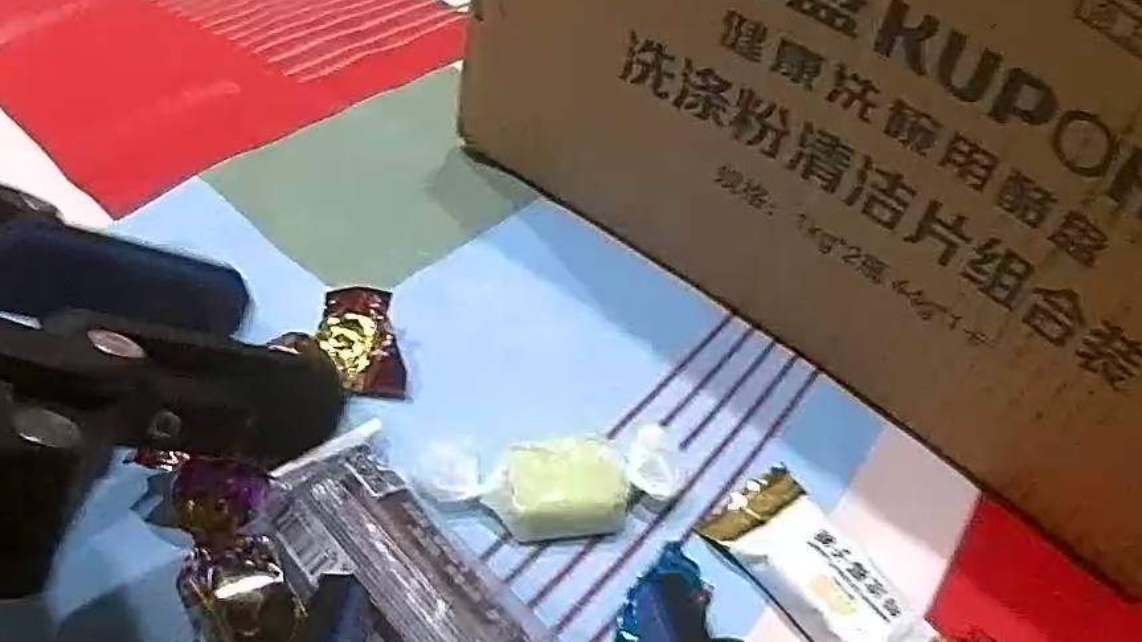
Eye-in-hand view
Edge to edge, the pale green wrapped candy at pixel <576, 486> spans 0.018 m.
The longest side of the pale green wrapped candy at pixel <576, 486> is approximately 0.028 m.
